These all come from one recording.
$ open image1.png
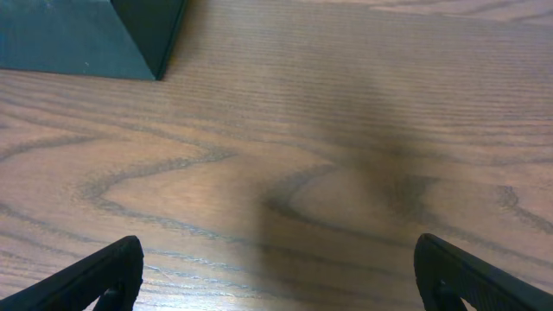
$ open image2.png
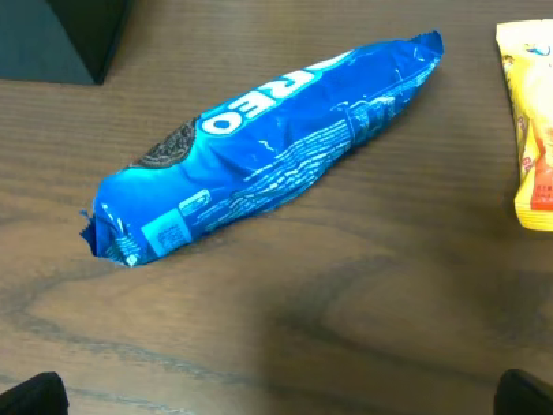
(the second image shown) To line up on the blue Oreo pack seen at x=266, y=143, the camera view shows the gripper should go up.
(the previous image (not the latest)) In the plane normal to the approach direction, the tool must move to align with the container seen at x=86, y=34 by 14 centimetres to the left and 7 centimetres up.
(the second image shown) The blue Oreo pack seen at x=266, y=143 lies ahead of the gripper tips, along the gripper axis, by 12 centimetres.
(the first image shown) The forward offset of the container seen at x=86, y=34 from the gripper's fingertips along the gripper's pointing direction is 15 centimetres.
